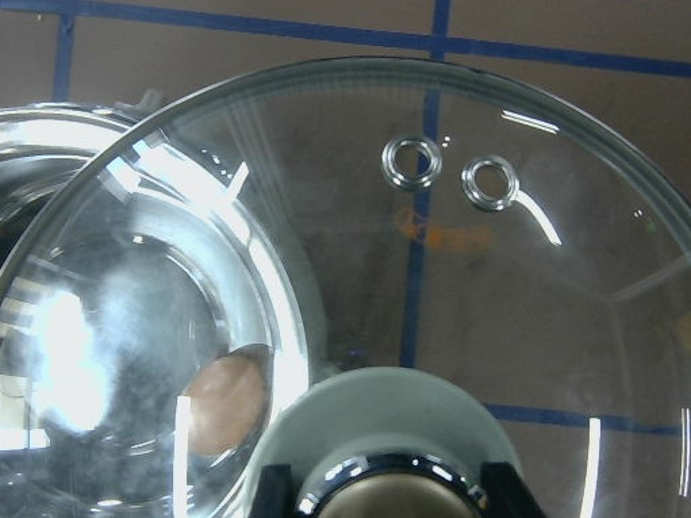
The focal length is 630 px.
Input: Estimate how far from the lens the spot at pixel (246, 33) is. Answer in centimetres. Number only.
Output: 41
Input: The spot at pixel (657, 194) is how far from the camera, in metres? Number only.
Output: 0.19
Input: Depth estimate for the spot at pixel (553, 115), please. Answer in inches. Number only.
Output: 7
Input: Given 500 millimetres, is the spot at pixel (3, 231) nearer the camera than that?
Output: Yes
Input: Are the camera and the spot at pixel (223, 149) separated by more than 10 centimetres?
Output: Yes
